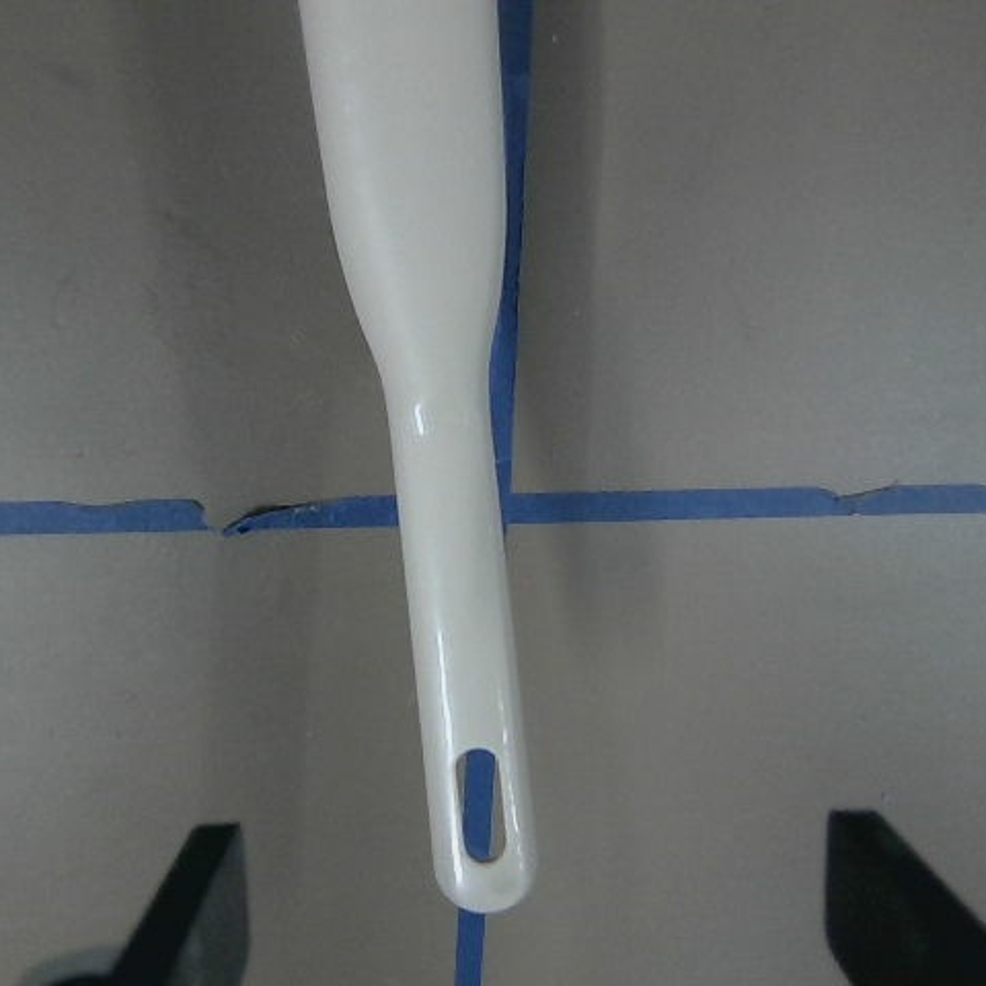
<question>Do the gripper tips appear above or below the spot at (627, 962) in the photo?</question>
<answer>Above</answer>
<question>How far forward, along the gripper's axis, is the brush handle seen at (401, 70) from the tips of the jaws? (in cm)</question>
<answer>Around 4.4 centimeters</answer>
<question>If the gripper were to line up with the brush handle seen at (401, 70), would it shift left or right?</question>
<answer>Left</answer>
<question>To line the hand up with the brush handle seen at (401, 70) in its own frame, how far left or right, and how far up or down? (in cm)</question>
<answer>Left 2.4 centimeters; up 13.9 centimeters</answer>
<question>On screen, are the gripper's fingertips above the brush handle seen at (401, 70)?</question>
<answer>No</answer>
